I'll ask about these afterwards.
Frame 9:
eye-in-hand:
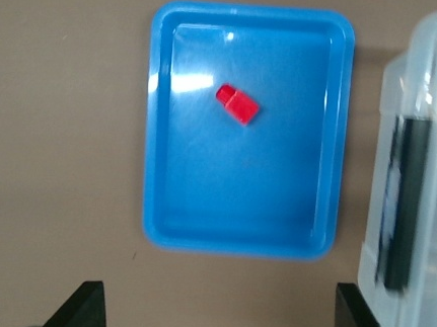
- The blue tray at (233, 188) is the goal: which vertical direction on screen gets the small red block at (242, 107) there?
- Down.
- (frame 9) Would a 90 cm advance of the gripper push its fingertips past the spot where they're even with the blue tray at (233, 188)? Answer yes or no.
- Yes.
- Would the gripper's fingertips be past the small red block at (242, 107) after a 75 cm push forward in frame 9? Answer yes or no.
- Yes.
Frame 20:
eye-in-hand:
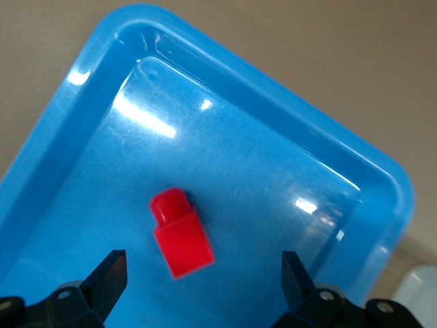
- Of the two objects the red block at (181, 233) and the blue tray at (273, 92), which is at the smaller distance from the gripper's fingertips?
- The red block.
